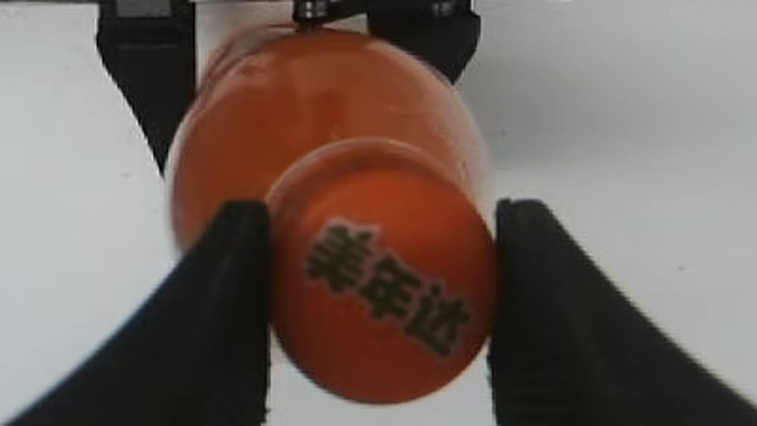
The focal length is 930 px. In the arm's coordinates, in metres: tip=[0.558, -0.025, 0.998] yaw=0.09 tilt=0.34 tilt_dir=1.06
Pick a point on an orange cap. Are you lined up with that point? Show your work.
Orange cap: at (385, 296)
Where the gripper would land: (385, 271)
Error right in the picture: about -0.004 m
Error up in the picture: about 0.002 m
Picture right, in the arm's axes = (cos(yaw), sin(yaw)) = (cos(0.09), sin(0.09)) = (0.996, 0.090)
Picture up, in the arm's axes = (-sin(yaw), cos(yaw)) = (-0.090, 0.996)
Move = error right * picture right + error up * picture up = -0.004 * (0.996, 0.090) + 0.002 * (-0.090, 0.996) = (-0.004, 0.002) m
Target = tip + move = (0.558, -0.025) + (-0.004, 0.002) = (0.554, -0.023) m
Distance to move = sqrt((-0.004)^2 + 0.002^2) = 0.004 m
Lined up (within 0.02 m)? 0.004 < 0.02, so yes
